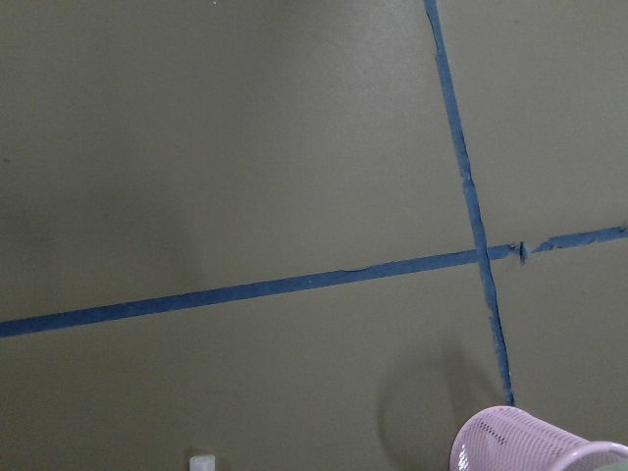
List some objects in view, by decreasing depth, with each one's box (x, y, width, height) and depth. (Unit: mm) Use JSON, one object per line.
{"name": "blue tape", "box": [532, 227, 96, 26], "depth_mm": 364}
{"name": "blue tape", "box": [425, 0, 90, 405], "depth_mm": 360}
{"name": "blue tape", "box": [488, 245, 30, 15], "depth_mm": 353}
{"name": "pink plastic basket", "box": [449, 406, 179, 65], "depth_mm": 305}
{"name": "blue tape", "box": [0, 250, 477, 89], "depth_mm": 295}

